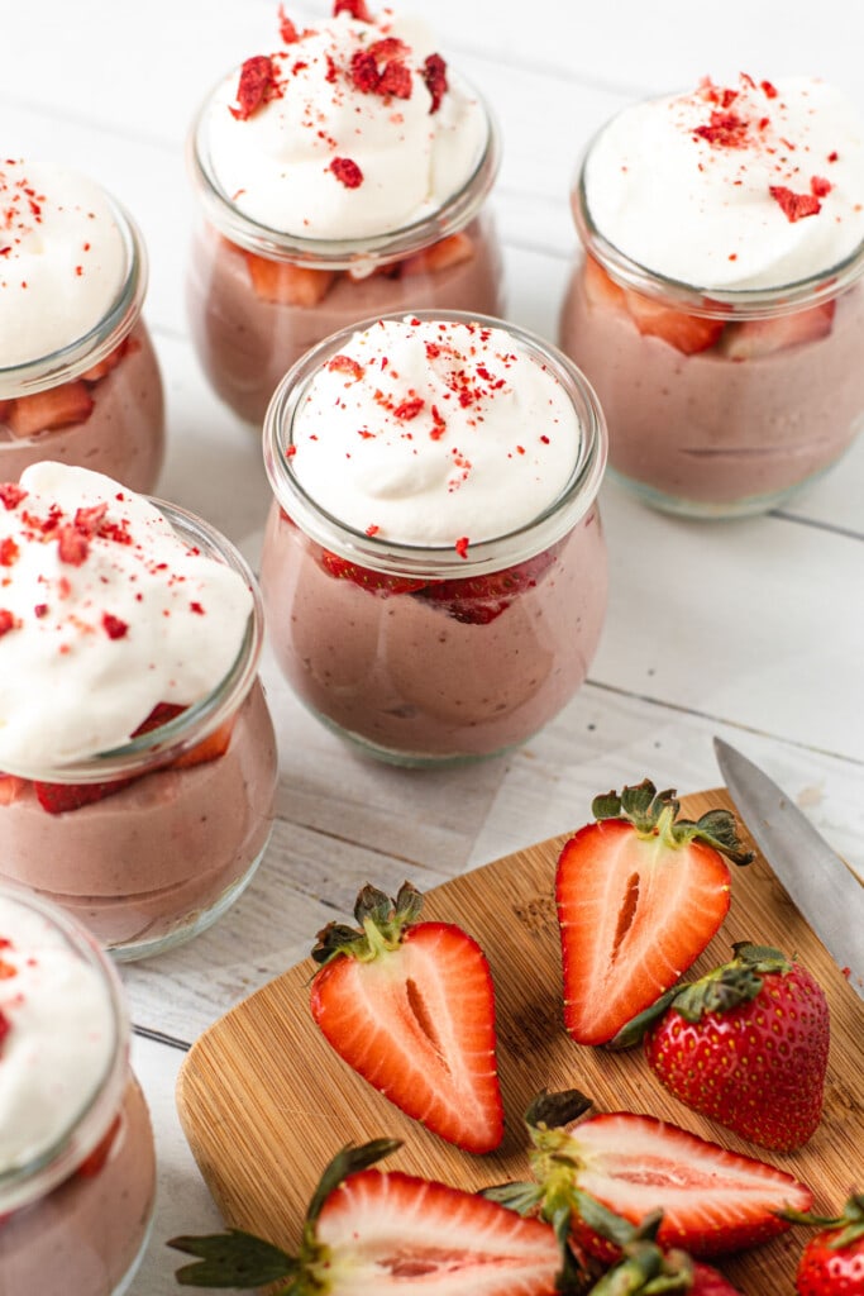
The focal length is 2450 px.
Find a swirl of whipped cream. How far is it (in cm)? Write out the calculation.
Location: (435, 433)
Edge pixels: (292, 430), (581, 436)
Apparent size = sqrt((581 - 292)^2 + (436 - 430)^2) = 289 px
Real size: about 5.9 cm
Depth = focal length * real size / apparent size = 2450 * 5.9 / 289 = 50.0 cm
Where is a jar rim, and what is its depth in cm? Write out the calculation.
Location: (437, 553)
Edge pixels: (266, 466), (605, 466)
Apparent size = 605 - 266 = 339 px
Real size: about 7.0 cm
Depth = focal length * real size / apparent size = 2450 * 7.0 / 339 = 50.6 cm
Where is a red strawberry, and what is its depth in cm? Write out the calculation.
Location: (648, 1182)
Edge pixels: (531, 1156), (808, 1208)
Apparent size = sqrt((808 - 531)^2 + (1208 - 1156)^2) = 282 px
Real size: about 5.4 cm
Depth = focal length * real size / apparent size = 2450 * 5.4 / 282 = 46.9 cm
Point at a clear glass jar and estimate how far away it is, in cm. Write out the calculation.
Location: (435, 603)
Edge pixels: (268, 614), (606, 584)
Apparent size = sqrt((606 - 268)^2 + (614 - 584)^2) = 339 px
Real size: about 7.2 cm
Depth = focal length * real size / apparent size = 2450 * 7.2 / 339 = 52.0 cm
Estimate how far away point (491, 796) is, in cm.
56.7
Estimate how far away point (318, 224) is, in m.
0.548
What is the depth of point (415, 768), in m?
0.567
